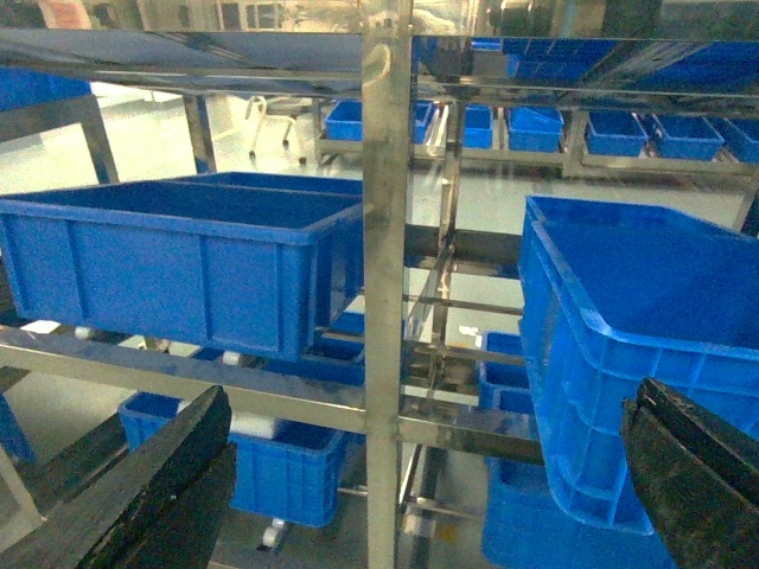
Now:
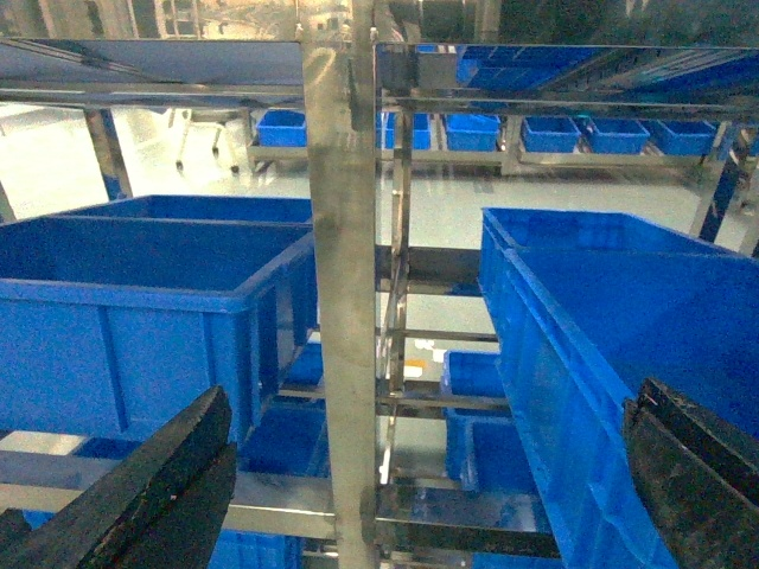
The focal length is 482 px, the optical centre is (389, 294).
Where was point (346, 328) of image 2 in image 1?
[382, 246]
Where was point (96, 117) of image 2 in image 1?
[193, 104]
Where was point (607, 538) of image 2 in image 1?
[570, 418]
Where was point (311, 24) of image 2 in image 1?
[370, 22]
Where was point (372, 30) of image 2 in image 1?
[410, 25]
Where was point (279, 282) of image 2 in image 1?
[336, 232]
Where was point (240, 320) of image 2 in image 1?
[303, 252]
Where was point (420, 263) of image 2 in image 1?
[466, 246]
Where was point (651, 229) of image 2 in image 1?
[687, 220]
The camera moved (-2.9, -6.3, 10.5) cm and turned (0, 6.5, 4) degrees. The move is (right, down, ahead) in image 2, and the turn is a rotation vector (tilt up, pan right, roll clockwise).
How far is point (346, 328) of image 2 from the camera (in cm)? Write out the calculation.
Match in image 1: (382, 246)
Lens distortion: small
Corrected for the turn = (382, 246) rotated by (0, -6.5, -4) degrees = (324, 248)
Shift in y = 248 − 328 = -80 px
Pixels from centre = 248 − 294 = -46 px
Depth = (focal length × move down − pixels from centre × move ahead) ÷ shift = (482 × (-6.3) − (-46) × 10.5) ÷ (-80) = (-3036.6 − (-483)) ÷ (-80) = -2553.6 ÷ (-80) = 31.9 cm
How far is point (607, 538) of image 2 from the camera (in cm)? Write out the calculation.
Match in image 1: (570, 418)
Lens distortion: small
Corrected for the turn = (570, 418) rotated by (0, -6.5, -4) degrees = (518, 403)
Shift in y = 403 − 538 = -135 px
Pixels from centre = 403 − 294 = 109 px
Depth = (focal length × move down − pixels from centre × move ahead) ÷ shift = (482 × (-6.3) − 109 × 10.5) ÷ (-135) = (-3036.6 − 1144.5) ÷ (-135) = -4181.1 ÷ (-135) = 31.0 cm
